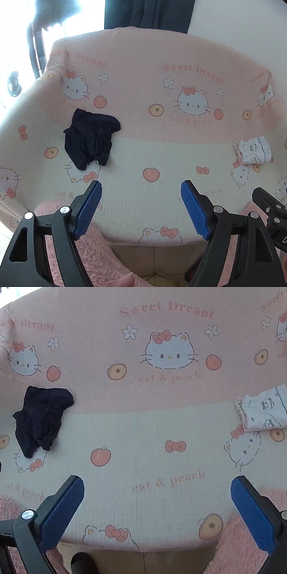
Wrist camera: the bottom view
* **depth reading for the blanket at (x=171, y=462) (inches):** 16.9
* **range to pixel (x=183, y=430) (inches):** 19.2
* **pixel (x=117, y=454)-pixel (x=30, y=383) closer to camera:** pixel (x=117, y=454)
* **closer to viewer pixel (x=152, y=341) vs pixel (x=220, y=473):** pixel (x=220, y=473)
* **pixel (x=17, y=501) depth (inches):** 15.0
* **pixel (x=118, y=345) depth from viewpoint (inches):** 23.1
